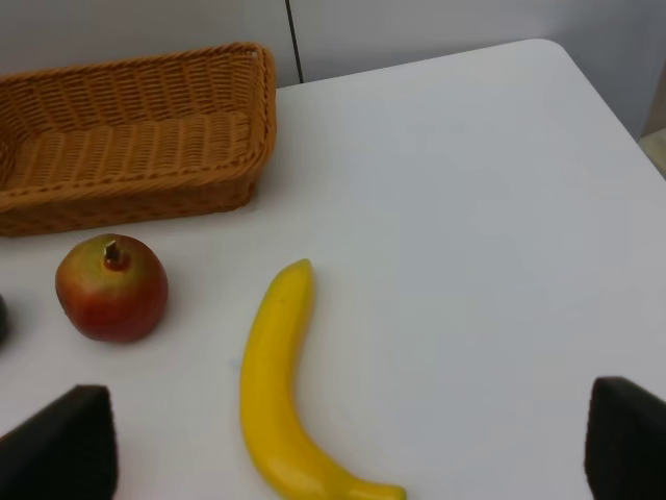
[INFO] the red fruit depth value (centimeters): 41.1
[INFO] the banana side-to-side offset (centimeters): 3.7 to the left
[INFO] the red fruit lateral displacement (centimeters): 14.7 to the left
